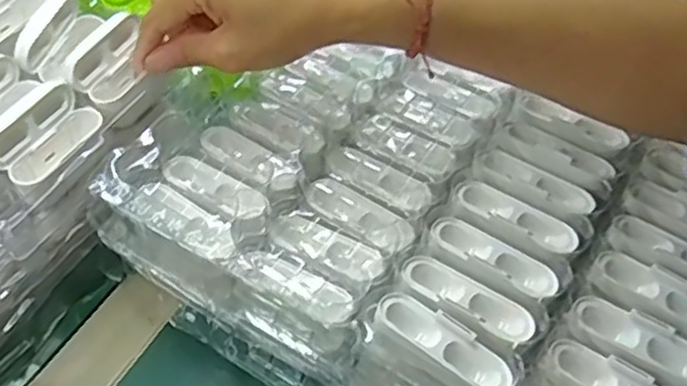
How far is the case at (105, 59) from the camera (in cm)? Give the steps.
Endpoints: (112, 16), (111, 105)
True span: about 5.5 cm
Apparent span = sqrt((112 - 111)^2 + (105 - 16)^2) = 89 px
Focal length: about 700 px
Depth = focal length * true span / apparent span = 700 * 5.5 / 89 = 43.3 cm
